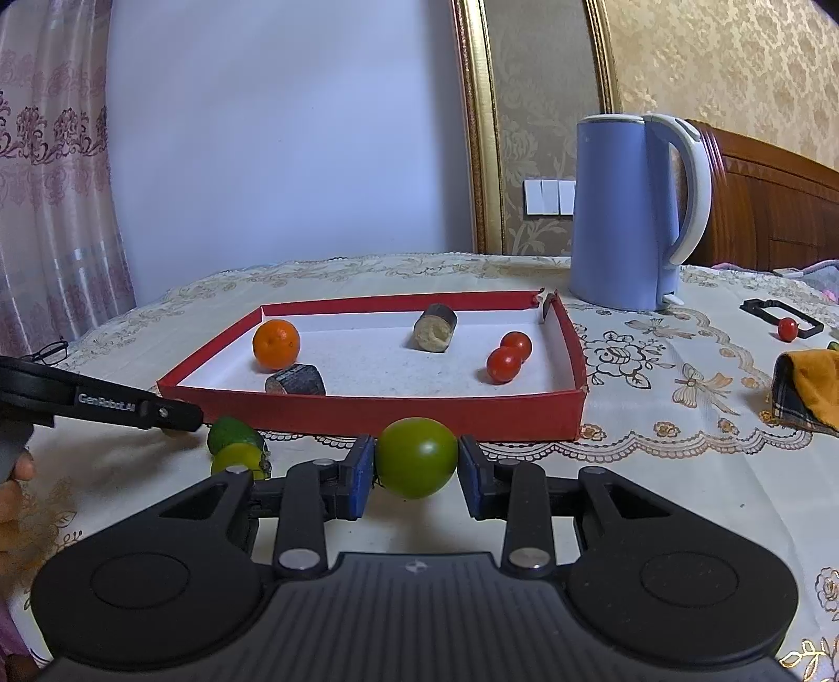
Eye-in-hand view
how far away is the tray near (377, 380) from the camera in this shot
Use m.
0.319 m
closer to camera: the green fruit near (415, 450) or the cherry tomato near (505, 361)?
The green fruit
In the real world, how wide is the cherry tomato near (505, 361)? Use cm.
2.6 cm
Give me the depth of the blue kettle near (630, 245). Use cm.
39.0 cm
